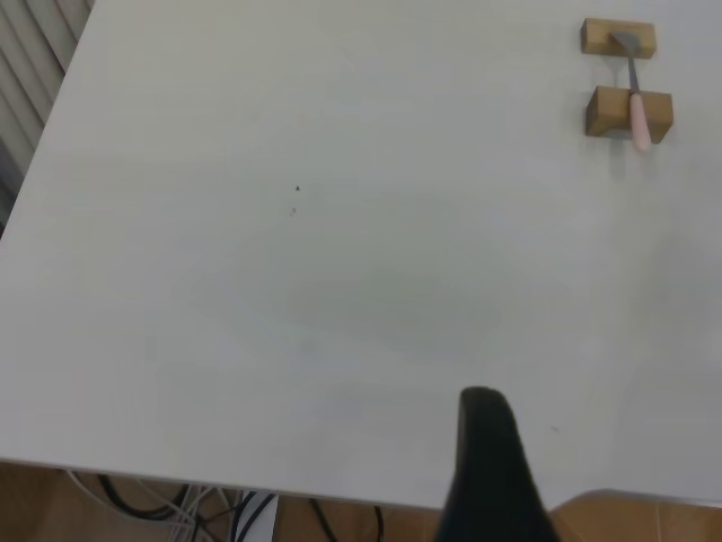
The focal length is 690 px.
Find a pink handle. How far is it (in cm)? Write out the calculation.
Position in the image: (640, 130)
Edge pixels: (635, 93), (643, 150)
Apparent span = √((643 - 635)² + (150 - 93)²) = 58 px
Actual span ≈ 4.8 cm
Depth = focal length × actual span / apparent span = 690 × 4.8 / 58 = 57.1 cm
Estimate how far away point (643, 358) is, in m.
0.491
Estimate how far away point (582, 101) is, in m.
0.595
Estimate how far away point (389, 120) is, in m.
0.584
